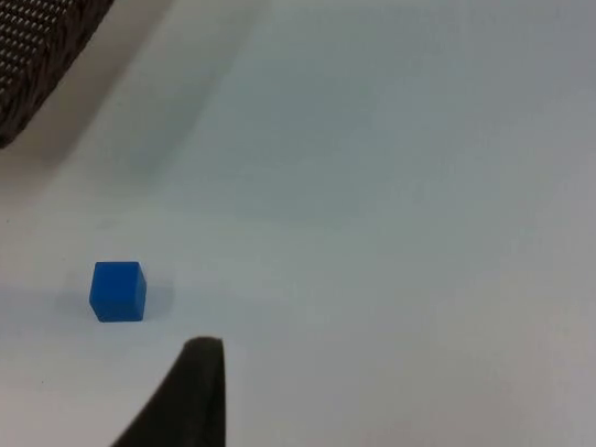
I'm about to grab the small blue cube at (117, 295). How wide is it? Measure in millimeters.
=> Approximately 37 mm.
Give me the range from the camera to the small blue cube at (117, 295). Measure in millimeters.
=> Around 428 mm.
